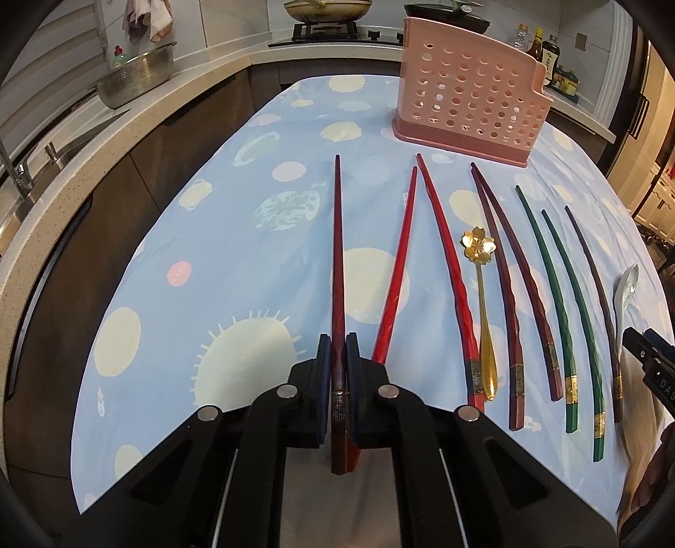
Q1. Looking at this photo, what's the depth of the light blue tablecloth located at x=236, y=236?
(A) 12.4 in (B) 21.7 in (C) 7.1 in
A1. C

Q2. How far does the camera sit from the perforated holder located at x=471, y=106?
(A) 8.2 in (B) 4.6 in
A2. A

Q3. In this image, is the point at x=490, y=141 over 16 in away from the camera?
(A) Yes (B) No
A3. B

Q4. In terms of distance to the camera, which is greater: the point at x=156, y=399 or the point at x=120, y=294?
(A) the point at x=120, y=294 (B) the point at x=156, y=399
A4. A

Q5. In this picture, how far from the camera is the gold flower spoon located at x=481, y=295?
(A) 15.4 in (B) 6.0 in (C) 9.6 in (D) 3.8 in
A5. B

Q6. depth from camera for the point at x=250, y=381
(A) 10.0 in (B) 4.9 in (C) 2.4 in
A6. B

Q7. Tell me the distance between the gold flower spoon located at x=481, y=295 and the light blue tablecloth located at x=236, y=236.
(A) 22.8 in (B) 41.3 in (C) 12.6 in (D) 6.9 in
A7. D

Q8. the camera and the point at x=549, y=345 more than 3 in apart?
(A) Yes (B) No
A8. A

